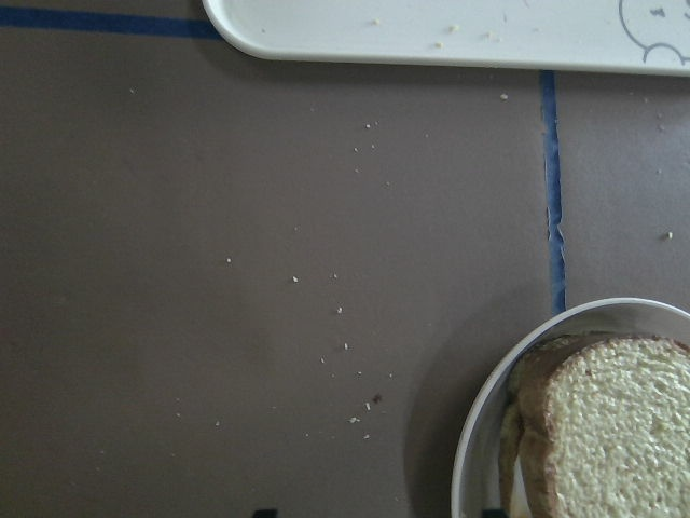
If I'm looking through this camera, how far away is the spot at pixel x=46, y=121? roughly 23.7 cm
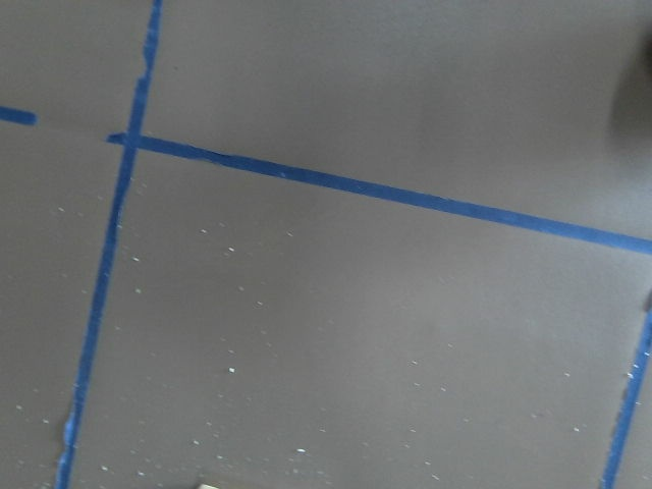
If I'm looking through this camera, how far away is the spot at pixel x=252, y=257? roughly 34.6 cm
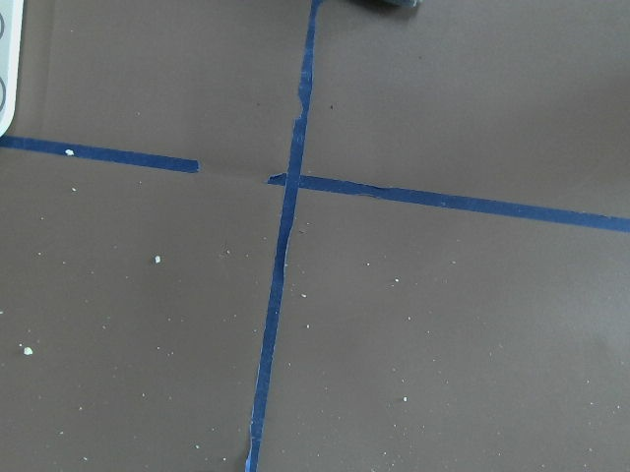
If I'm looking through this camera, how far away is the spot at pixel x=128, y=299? roughly 35.0 cm
